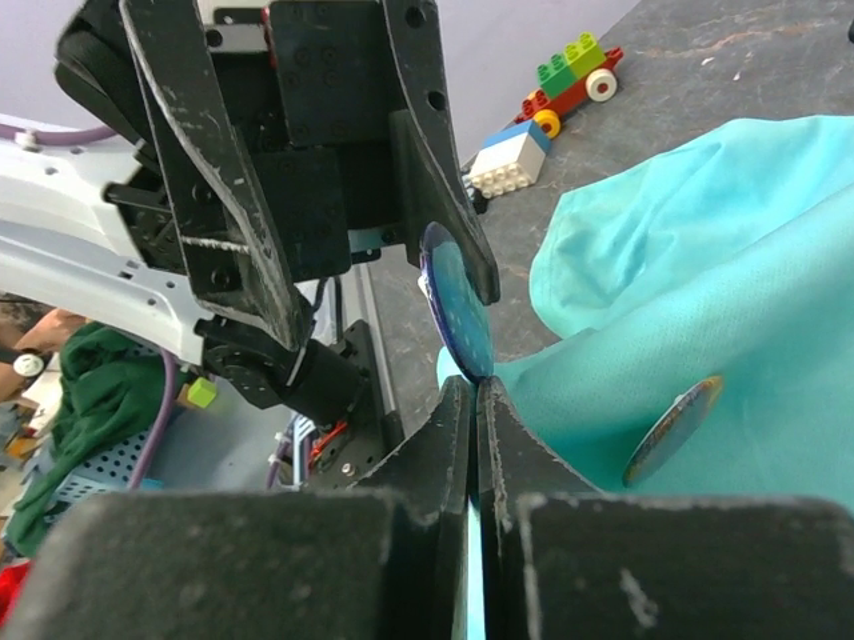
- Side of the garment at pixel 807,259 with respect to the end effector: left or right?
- Right
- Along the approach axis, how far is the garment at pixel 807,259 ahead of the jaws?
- Approx. 8.0cm
